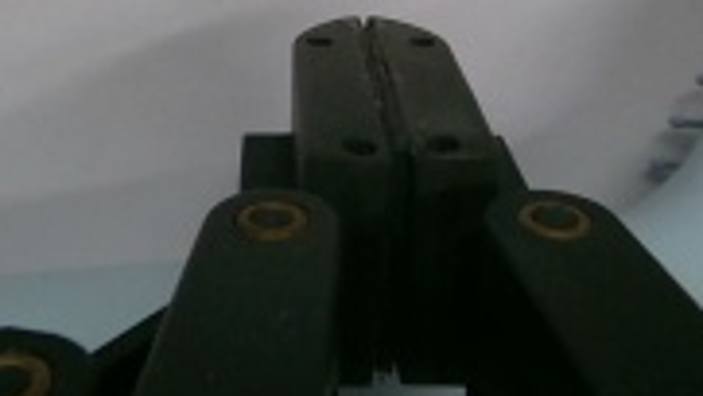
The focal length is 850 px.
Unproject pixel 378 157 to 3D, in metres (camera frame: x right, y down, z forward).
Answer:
(0.002, -0.004, 0.079)

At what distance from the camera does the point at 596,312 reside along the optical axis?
6.5 centimetres

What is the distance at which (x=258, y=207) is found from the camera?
0.075 metres

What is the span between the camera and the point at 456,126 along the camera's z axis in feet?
0.274

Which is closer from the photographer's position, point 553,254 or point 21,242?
point 553,254

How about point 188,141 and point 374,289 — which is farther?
point 188,141

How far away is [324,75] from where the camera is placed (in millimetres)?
92

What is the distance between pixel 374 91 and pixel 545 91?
48 mm

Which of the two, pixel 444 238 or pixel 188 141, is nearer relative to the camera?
pixel 444 238

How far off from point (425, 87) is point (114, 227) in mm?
54

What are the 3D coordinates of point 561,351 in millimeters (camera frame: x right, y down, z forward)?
(15, 11, 62)

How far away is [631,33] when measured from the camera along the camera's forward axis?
0.431 feet

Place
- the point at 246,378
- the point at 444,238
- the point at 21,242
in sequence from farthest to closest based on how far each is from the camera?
the point at 21,242 > the point at 444,238 > the point at 246,378

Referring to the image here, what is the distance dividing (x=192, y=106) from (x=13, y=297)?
3.7cm

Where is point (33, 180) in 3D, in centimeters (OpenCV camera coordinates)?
(-4.6, -0.3, 11.9)

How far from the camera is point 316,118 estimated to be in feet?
0.278

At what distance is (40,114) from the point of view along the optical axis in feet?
0.391

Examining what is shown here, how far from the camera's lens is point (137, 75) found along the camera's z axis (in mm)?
121

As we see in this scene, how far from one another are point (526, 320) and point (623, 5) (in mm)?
80

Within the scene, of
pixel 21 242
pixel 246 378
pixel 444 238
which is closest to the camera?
pixel 246 378

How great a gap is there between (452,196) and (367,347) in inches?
0.68

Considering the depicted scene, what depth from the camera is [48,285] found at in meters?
0.106

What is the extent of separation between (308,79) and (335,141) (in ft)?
0.042
